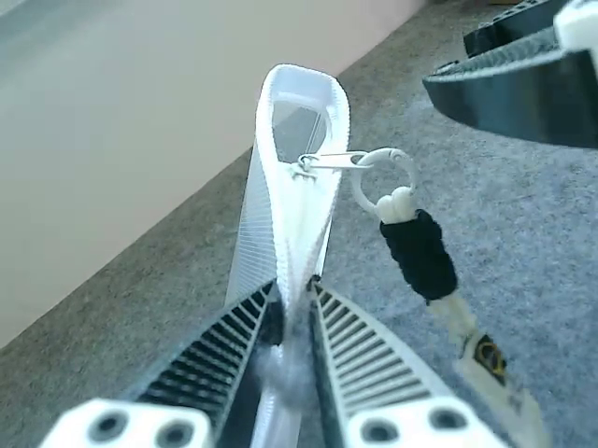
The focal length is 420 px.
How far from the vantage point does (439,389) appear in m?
0.09

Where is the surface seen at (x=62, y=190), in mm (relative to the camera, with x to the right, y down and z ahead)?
(-233, -33, 415)

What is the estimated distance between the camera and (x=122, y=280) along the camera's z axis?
0.40 metres

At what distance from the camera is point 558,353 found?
0.24 m

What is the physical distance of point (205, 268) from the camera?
36.7 cm

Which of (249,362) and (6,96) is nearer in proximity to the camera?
(249,362)

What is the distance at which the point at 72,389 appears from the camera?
0.33 metres

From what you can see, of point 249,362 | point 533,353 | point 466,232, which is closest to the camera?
point 249,362

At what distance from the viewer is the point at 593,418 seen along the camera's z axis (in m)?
0.22

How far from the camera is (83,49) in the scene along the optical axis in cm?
37.8

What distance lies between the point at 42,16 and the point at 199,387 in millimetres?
384

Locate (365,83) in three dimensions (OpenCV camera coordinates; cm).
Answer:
(7.9, -16.9, 50.5)

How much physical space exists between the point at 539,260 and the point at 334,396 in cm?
24.9

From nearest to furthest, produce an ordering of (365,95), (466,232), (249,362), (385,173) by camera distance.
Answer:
(249,362) → (466,232) → (385,173) → (365,95)

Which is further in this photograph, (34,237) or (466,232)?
(34,237)

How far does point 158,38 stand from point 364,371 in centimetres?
40.7

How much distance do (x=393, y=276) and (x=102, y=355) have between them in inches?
9.44

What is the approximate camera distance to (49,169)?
0.40 metres

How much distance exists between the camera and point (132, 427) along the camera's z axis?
0.245ft

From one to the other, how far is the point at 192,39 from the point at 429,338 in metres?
0.36

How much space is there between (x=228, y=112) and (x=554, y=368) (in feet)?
1.27

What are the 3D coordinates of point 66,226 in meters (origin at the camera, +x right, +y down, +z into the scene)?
(-0.236, 0.002, 0.429)

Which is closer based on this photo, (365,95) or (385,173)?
(385,173)
